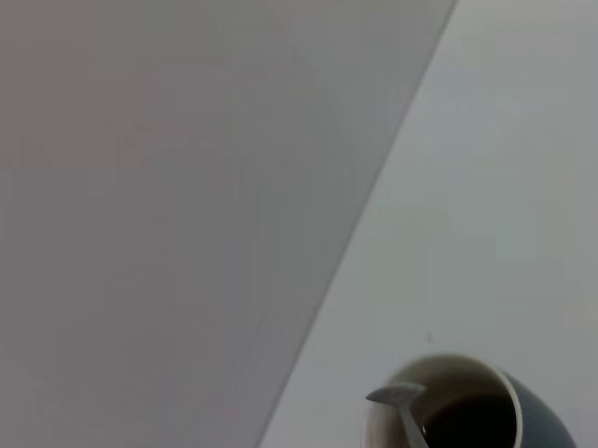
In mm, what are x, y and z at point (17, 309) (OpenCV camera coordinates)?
(-144, 44, 331)

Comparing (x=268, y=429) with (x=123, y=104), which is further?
(x=268, y=429)

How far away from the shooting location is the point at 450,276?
1.533 feet

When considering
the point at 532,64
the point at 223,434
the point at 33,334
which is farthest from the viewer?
the point at 532,64

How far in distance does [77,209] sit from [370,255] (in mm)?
252

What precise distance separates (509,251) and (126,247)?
257 mm

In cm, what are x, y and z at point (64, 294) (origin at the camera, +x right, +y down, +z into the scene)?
(-12.7, 3.8, 35.0)

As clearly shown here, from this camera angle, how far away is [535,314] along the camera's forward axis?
41.1 centimetres

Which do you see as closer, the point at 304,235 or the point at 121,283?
the point at 121,283

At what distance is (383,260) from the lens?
1.690 ft

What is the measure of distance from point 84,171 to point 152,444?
17.2 cm

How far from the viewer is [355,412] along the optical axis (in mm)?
446

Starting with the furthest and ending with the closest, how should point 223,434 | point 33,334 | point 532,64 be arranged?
point 532,64 → point 223,434 → point 33,334

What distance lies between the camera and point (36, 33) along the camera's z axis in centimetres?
33.4

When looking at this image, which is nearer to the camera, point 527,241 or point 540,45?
point 527,241

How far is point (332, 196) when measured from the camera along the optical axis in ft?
1.738

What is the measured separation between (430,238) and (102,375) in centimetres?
26.2

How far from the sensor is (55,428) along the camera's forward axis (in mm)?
349

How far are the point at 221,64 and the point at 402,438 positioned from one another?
26.2 centimetres

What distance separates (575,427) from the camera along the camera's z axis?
357mm

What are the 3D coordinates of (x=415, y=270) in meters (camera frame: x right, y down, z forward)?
(0.088, 0.035, 0.490)

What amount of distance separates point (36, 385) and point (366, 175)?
0.324 metres

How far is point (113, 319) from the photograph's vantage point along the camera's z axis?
0.374m
